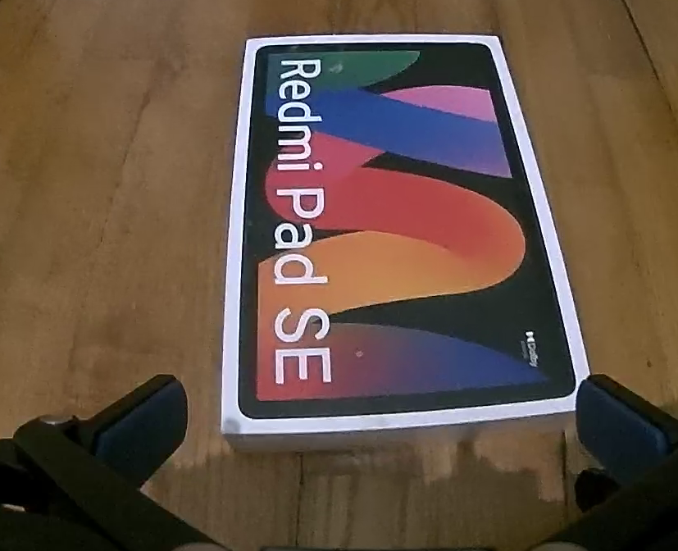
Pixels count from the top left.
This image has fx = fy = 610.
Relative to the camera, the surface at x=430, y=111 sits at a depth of 36.9 centimetres.
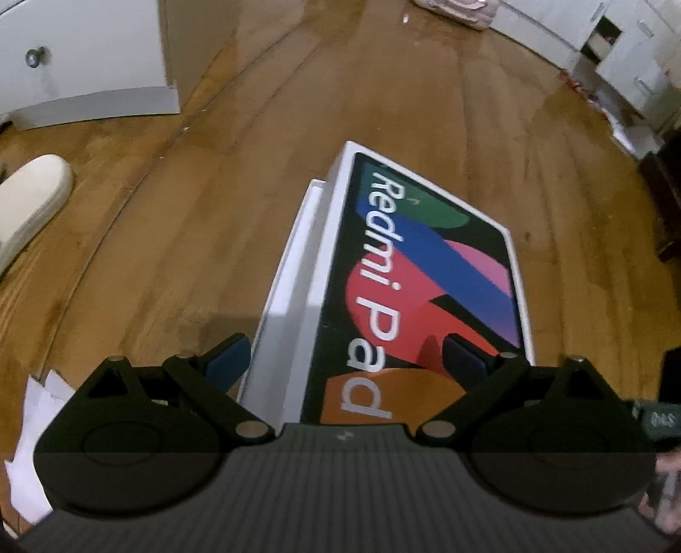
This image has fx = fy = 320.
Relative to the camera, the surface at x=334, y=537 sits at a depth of 3.3 centimetres.
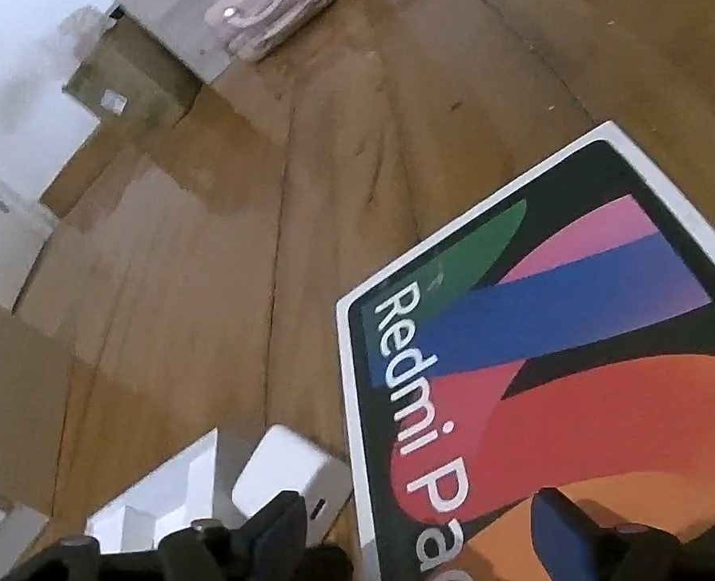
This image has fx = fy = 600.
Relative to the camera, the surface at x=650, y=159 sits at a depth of 25.0 centimetres.
